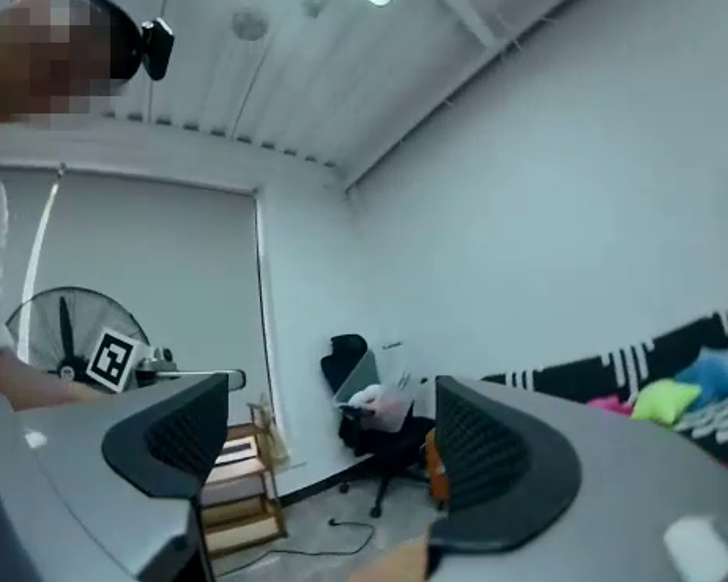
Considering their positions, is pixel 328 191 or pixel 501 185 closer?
pixel 501 185

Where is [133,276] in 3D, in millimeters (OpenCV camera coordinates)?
(-1552, -52, 1177)

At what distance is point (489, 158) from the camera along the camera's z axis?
1.50 m

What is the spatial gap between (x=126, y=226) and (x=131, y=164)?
1.759 ft

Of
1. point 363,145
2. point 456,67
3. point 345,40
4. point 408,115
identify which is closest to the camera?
point 345,40

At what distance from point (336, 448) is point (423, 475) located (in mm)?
643

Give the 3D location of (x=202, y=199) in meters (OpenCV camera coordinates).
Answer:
(-1.369, -0.764, 1.651)

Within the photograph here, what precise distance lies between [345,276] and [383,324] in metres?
0.57

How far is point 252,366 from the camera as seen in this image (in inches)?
62.70

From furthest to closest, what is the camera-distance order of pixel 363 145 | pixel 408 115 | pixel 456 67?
pixel 363 145
pixel 408 115
pixel 456 67

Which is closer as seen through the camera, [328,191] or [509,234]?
[509,234]

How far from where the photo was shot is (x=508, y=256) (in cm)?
148.8

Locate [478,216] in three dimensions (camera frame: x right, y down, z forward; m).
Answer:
(0.834, -0.512, 1.618)

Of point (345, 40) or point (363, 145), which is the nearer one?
point (345, 40)

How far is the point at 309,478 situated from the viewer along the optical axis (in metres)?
1.46

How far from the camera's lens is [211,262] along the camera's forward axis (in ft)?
5.23

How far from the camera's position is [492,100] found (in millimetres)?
1394

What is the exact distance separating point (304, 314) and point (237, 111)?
1744mm

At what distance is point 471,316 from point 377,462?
4.680ft

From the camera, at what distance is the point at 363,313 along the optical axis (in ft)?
7.16

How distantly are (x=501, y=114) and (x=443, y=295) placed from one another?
4.689 feet

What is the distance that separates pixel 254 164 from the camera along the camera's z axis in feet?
5.76

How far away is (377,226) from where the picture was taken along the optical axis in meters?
2.34
